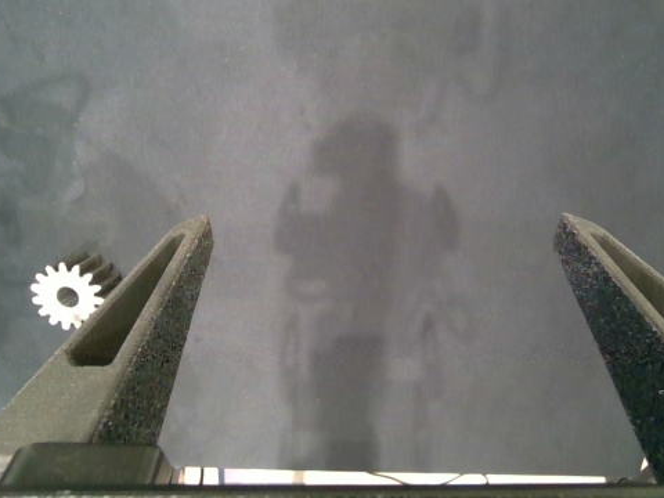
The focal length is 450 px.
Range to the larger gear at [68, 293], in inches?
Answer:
~12.9 inches
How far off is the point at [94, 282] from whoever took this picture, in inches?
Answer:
~12.6 inches
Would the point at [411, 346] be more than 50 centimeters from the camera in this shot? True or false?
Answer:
false
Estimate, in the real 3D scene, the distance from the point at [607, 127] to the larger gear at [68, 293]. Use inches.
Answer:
~15.8 inches
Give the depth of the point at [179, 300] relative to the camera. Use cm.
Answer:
~10.3 centimeters
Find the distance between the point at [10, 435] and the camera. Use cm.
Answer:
~6.7 centimeters
